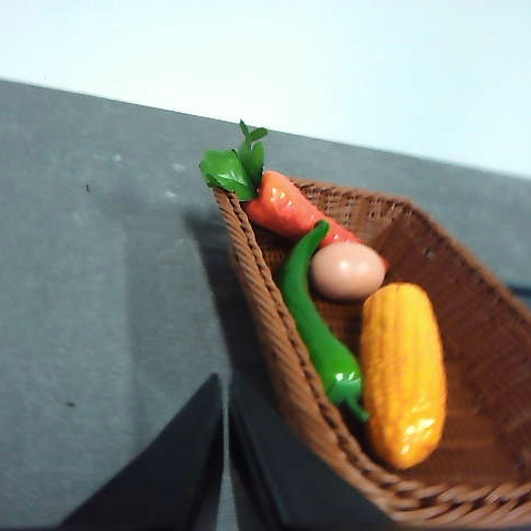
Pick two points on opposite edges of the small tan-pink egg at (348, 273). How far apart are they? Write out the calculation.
Actual size ≈ 4.5 cm
Edge pixels: (348, 241), (348, 300)
Size in the image = 300 − 241 = 59 px
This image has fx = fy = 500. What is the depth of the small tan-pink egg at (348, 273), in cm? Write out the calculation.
Distance = focal length × actual size ÷ size in the image = 500 × 4.5 ÷ 59 = 38.1 cm
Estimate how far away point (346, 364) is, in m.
0.271
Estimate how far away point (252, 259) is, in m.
0.305
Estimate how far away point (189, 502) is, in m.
0.076
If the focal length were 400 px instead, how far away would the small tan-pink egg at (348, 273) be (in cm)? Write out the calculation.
Distance = focal length × actual size ÷ size in the image = 400 × 4.5 ÷ 59 = 30.5 cm
